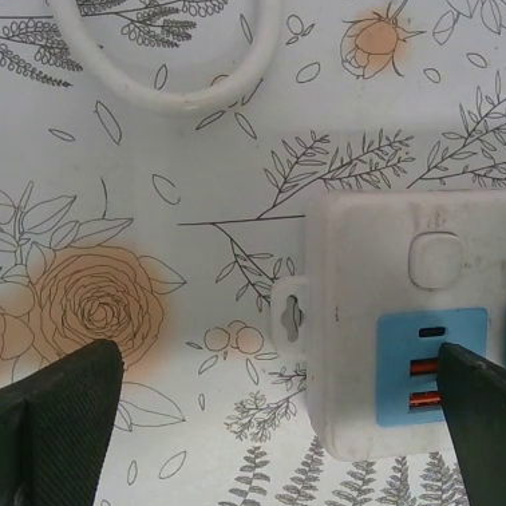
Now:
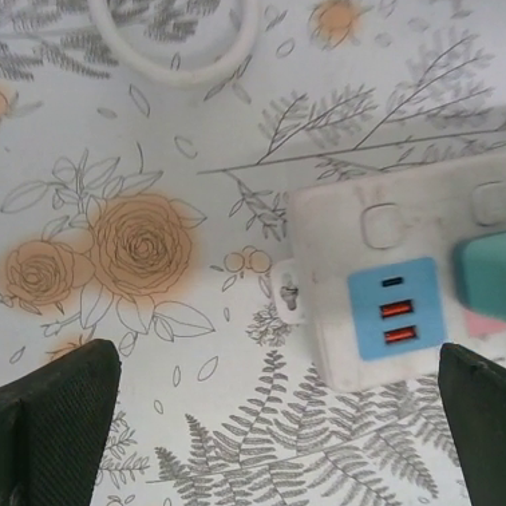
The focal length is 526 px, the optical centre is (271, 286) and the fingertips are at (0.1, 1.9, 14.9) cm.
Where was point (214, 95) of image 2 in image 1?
[210, 125]
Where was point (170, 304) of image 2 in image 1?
[131, 386]
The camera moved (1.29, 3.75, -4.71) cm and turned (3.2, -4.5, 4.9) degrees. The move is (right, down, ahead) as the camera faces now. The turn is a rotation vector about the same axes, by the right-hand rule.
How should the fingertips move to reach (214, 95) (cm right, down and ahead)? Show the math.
In image 1: (210, 125)
Lens distortion: small
Without the rotation = (210, 125) rotated by (-3.2, 4.5, -4.9) degrees = (240, 161)
Disparity in y = 161 − 95 = 66 px
Pixels from centre = 161 − 286 = -125 px
Depth = (focal length × move down − pixels from centre × move ahead) ÷ disparity = (526 × 3.75 − (-125) × (-4.71)) ÷ 66 = (1972.5 − 588.75) ÷ 66 = 1383.75 ÷ 66 = 21.0 cm
Right of the camera = (x − centre x) × depth ÷ focal length = (214 − 271) × 21.0 ÷ 526 = -2.3 cm
Down from the camera = (y − centre y) × depth ÷ focal length = (95 − 286) × 21.0 ÷ 526 = -7.6 cm
Offset = (right, down, depth) − fingertips = (-2.3, -7.6, 21.0) − (0.1, 1.9, 14.9) = (-2.4, -9.5, 6.1) cm
Would the fingertips close on that exact spot? no
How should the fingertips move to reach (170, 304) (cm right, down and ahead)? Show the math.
In image 1: (131, 386)
Lens distortion: small
Without the rotation = (131, 386) rotated by (-3.2, 4.5, -4.9) degrees = (183, 425)
Disparity in y = 425 − 304 = 121 px
Pixels from centre = 425 − 286 = 139 px
Depth = (focal length × move down − pixels from centre × move ahead) ÷ disparity = (526 × 3.75 − 139 × (-4.71)) ÷ 121 = (1972.5 − (-654.69)) ÷ 121 = 2627.19 ÷ 121 = 21.7 cm
Right of the camera = (x − centre x) × depth ÷ focal length = (170 − 271) × 21.7 ÷ 526 = -4.2 cm
Down from the camera = (y − centre y) × depth ÷ focal length = (304 − 286) × 21.7 ÷ 526 = 0.7 cm
Offset = (right, down, depth) − fingertips = (-4.2, 0.7, 21.7) − (0.1, 1.9, 14.9) = (-4.3, -1.2, 6.8) cm
Would the fingertips close on that exact spot? no
